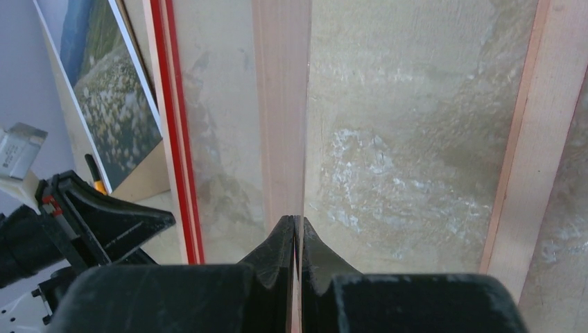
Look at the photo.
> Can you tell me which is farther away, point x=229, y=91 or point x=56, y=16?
point x=56, y=16
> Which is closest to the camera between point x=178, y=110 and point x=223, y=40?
point x=223, y=40
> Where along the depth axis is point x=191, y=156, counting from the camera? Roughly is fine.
around 34 centimeters
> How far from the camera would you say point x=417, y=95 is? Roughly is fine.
around 17 centimeters
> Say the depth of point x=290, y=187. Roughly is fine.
around 25 centimeters
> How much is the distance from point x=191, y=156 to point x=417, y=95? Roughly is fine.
around 26 centimeters
